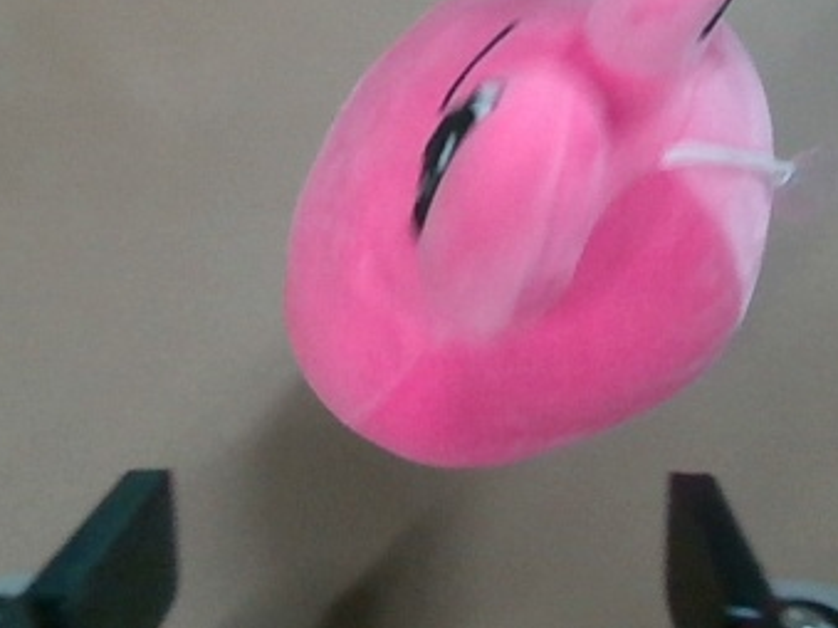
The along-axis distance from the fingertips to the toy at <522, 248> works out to 1.5 inches.
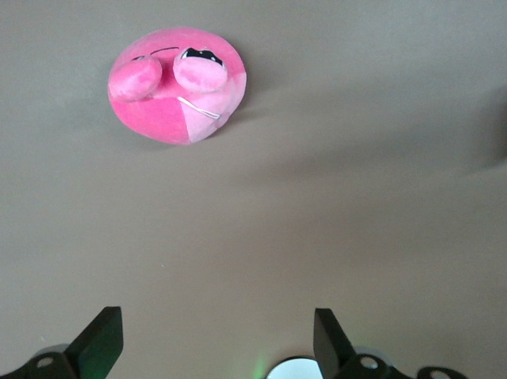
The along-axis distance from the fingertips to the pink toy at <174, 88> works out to 8.1 inches.
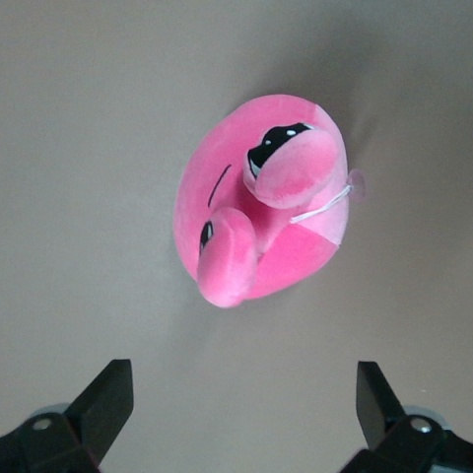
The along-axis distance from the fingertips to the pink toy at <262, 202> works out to 2.6 inches.
